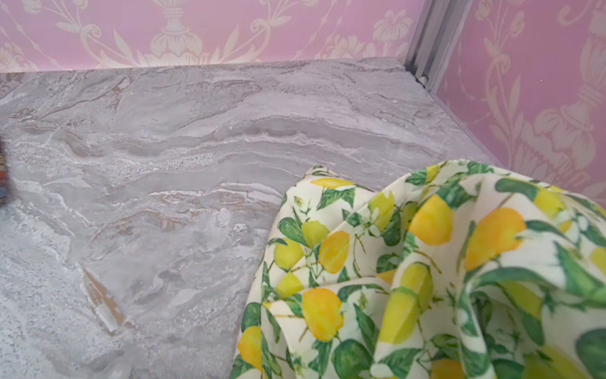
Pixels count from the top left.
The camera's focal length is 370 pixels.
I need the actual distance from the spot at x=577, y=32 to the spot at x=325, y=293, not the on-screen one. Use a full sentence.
The Euclidean distance from the spot at x=577, y=32 to the spot at x=325, y=293 measures 13.1 inches.

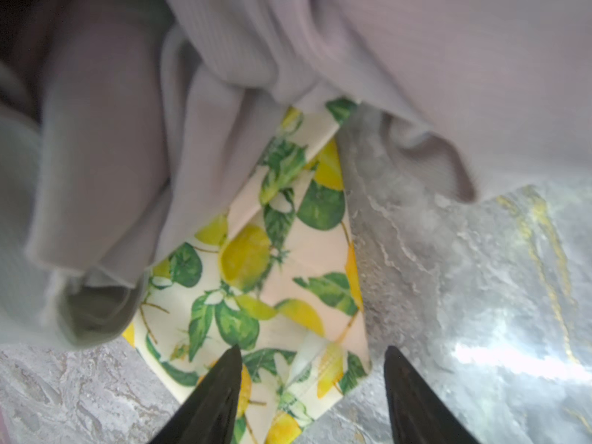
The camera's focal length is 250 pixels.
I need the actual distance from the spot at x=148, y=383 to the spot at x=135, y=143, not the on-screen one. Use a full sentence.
The Euclidean distance from the spot at x=148, y=383 to the spot at x=135, y=143 measures 6.3 inches.

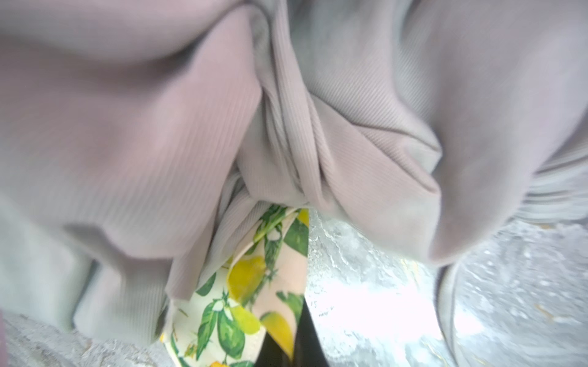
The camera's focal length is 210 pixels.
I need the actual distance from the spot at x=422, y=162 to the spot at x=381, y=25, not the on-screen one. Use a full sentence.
The Euclidean distance from the spot at x=422, y=162 to the spot at x=381, y=25 measures 1.8 inches.

